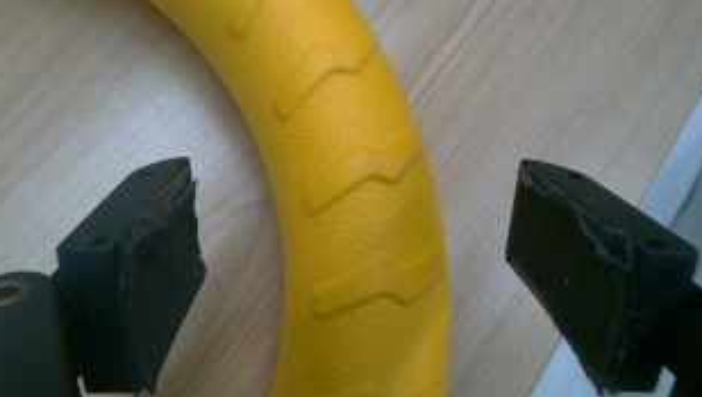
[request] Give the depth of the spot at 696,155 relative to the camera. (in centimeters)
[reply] Approx. 22 cm.
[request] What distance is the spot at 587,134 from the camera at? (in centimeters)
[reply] Approx. 19 cm.
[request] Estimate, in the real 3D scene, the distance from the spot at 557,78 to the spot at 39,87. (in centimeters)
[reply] Approx. 18 cm.
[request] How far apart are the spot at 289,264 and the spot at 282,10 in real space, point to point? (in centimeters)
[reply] Approx. 6 cm.
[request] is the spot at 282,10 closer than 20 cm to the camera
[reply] Yes.
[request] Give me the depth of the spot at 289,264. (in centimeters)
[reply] Approx. 12 cm.
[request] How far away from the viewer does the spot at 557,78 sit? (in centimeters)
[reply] Approx. 19 cm.
